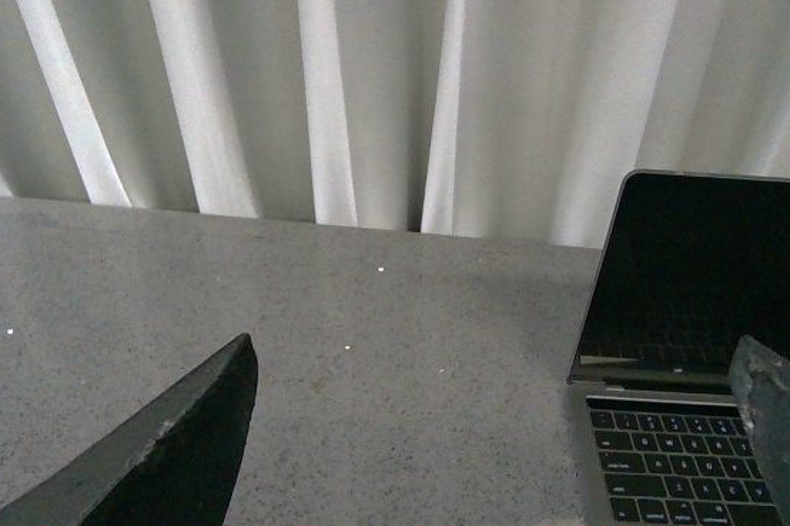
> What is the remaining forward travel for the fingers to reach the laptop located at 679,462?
19.9 cm.
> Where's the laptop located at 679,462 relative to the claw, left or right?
Right.
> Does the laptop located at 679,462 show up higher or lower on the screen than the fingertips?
Lower.
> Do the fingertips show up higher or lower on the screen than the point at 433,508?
Higher.
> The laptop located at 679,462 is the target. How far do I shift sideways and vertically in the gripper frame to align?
Right 17.0 cm; down 28.0 cm.
